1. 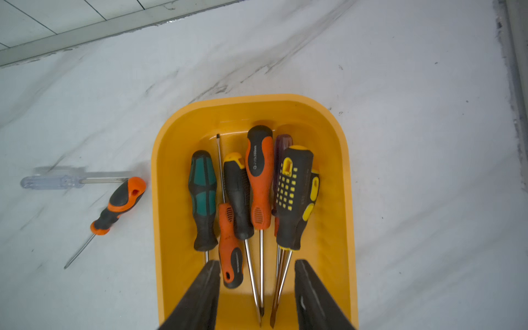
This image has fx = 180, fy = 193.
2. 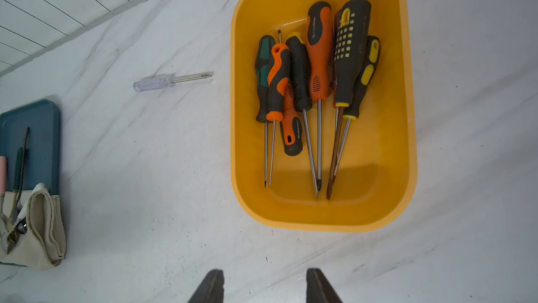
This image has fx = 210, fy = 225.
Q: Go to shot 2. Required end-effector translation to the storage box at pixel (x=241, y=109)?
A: Left 27 millimeters, up 31 millimeters, forward 169 millimeters.
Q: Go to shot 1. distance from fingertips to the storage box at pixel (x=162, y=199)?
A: Approximately 113 millimeters.
